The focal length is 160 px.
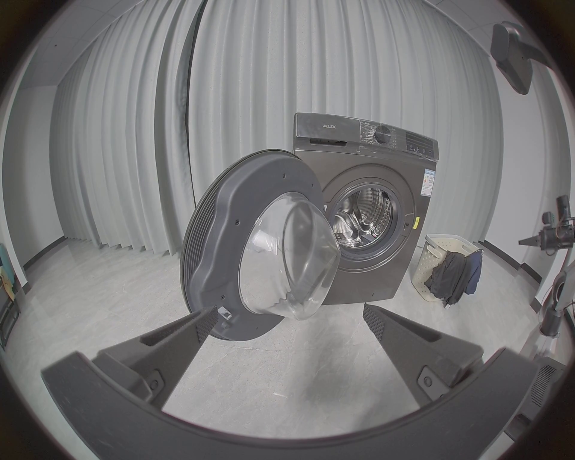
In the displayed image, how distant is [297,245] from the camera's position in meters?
0.255

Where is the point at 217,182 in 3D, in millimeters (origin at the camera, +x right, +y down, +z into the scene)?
(-96, -65, 200)

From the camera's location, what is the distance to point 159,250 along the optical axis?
41.56 inches

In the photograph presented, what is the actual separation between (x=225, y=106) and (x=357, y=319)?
143.6 cm

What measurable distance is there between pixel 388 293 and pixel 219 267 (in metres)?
0.868

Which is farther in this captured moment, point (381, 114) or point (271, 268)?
point (381, 114)

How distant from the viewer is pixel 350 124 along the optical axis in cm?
42.2

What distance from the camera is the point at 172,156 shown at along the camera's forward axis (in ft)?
2.839

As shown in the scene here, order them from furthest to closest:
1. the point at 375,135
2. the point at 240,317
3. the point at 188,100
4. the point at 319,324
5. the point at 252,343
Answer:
the point at 188,100
the point at 319,324
the point at 252,343
the point at 375,135
the point at 240,317

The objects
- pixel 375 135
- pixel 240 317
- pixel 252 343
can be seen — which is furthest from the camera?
pixel 252 343

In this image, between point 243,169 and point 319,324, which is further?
point 319,324

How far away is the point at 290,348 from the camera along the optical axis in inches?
21.48

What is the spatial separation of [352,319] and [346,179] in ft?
2.112

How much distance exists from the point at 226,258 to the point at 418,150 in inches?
27.38

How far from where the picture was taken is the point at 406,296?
760 mm

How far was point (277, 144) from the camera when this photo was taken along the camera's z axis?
926mm

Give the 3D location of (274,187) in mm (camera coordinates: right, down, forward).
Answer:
(-22, -73, 264)

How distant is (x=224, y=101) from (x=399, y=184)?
42.33 inches

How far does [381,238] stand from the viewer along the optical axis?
64.8 cm

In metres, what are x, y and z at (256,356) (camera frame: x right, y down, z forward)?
(-0.120, 0.502, 0.506)

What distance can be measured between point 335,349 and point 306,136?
0.801 metres

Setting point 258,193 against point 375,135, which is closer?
point 258,193

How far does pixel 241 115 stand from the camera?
2.775 feet
